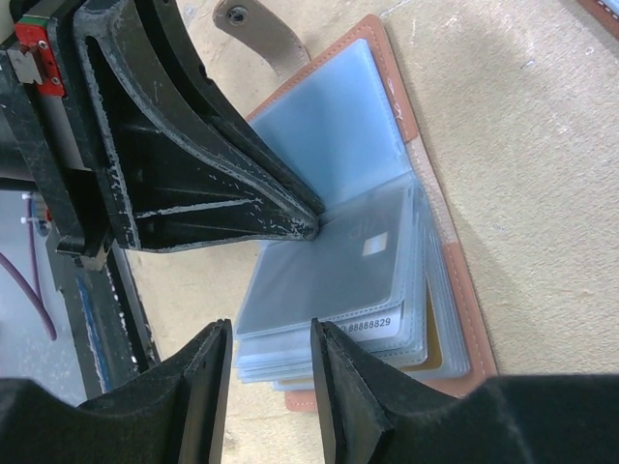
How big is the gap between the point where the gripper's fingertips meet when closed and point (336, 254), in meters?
0.04

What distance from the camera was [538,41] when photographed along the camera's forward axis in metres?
0.14

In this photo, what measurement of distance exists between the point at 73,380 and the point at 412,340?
42.0cm

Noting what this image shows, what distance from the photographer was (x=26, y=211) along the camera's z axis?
512 mm

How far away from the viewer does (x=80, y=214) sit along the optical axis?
14.8 centimetres

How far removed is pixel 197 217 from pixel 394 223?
83mm

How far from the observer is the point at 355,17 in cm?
19.2

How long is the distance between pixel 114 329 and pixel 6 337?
0.40m

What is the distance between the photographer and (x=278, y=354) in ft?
0.55

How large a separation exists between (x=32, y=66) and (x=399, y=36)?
137 millimetres

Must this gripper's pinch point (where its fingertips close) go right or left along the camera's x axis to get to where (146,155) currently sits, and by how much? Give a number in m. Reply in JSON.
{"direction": "left", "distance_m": 0.047}

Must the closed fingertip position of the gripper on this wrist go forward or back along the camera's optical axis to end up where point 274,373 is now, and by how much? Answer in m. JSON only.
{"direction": "forward", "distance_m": 0.026}

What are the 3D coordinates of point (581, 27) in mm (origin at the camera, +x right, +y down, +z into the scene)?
(84, -64, 137)

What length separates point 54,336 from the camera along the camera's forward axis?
0.45 metres

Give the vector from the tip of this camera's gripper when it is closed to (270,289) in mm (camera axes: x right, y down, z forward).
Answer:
(-5, -2, 43)

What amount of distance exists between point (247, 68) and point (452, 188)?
143 millimetres

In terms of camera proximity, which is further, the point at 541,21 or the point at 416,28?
the point at 416,28

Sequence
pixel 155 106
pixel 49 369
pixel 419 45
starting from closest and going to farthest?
pixel 155 106 < pixel 419 45 < pixel 49 369

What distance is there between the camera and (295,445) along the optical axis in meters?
0.22

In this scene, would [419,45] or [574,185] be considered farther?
[419,45]

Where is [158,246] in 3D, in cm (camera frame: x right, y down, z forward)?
(-6.6, 0.7, 17.8)

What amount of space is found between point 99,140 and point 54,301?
0.41 meters

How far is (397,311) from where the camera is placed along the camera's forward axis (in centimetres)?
13.7

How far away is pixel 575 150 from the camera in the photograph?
13.8cm

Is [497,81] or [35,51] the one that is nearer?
[35,51]

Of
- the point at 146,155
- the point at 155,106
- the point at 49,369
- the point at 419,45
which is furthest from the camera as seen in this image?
the point at 49,369

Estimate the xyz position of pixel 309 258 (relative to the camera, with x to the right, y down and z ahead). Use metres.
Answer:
(0.000, 0.012, 0.185)
